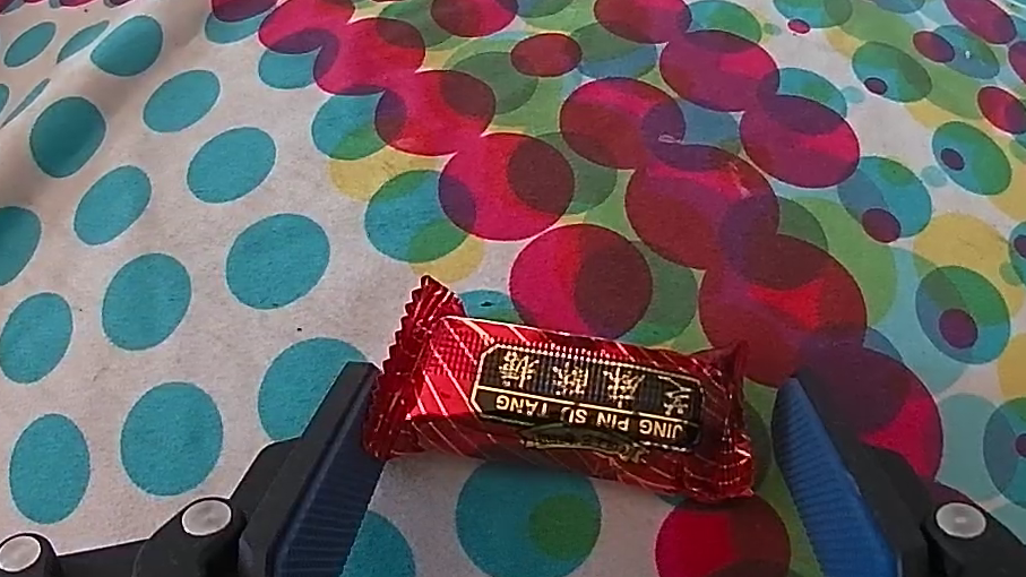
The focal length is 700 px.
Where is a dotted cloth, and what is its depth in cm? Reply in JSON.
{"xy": [134, 171], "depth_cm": 15.4}
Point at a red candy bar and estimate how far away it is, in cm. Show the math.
Location: (559, 406)
Endpoints: (382, 366), (744, 416)
Apparent size = √((744 − 382)² + (416 − 366)²) = 365 px
True size ≈ 6.1 cm
Depth = focal length × true size / apparent size = 700 × 6.1 / 365 = 11.7 cm
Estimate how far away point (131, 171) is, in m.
0.154
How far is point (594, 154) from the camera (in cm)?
15.9
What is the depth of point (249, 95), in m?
0.170
